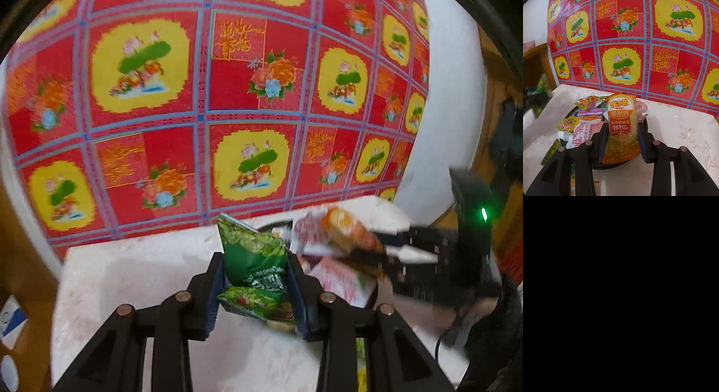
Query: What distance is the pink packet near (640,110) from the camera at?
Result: 15.3 cm
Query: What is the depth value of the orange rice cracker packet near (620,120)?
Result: 11.2 cm
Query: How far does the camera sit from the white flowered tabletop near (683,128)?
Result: 15.8 cm
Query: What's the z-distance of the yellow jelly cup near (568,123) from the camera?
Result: 15.8 cm
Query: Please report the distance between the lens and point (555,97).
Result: 28.9 cm
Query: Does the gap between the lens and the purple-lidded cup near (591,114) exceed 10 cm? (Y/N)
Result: Y
